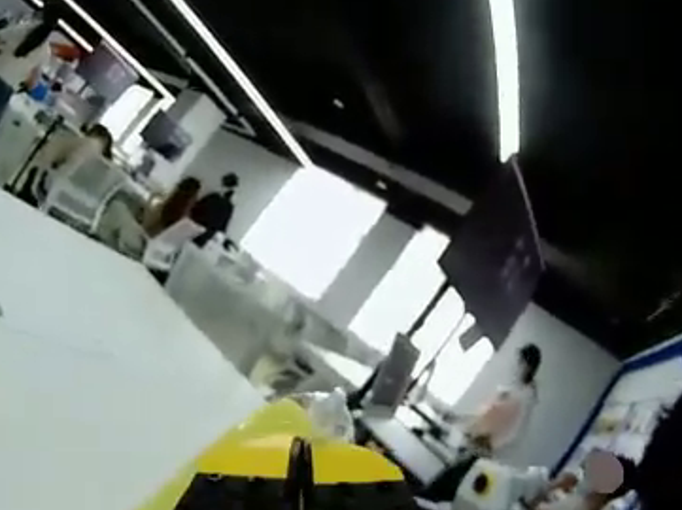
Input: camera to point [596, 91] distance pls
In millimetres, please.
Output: 1900 millimetres
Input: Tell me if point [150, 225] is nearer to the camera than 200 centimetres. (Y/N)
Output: N
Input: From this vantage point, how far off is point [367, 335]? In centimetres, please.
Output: 493.3 centimetres
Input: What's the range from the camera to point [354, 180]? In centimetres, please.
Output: 567.4 centimetres
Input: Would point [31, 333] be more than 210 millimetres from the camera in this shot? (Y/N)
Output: Y
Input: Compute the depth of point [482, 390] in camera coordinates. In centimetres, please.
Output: 415.2 centimetres
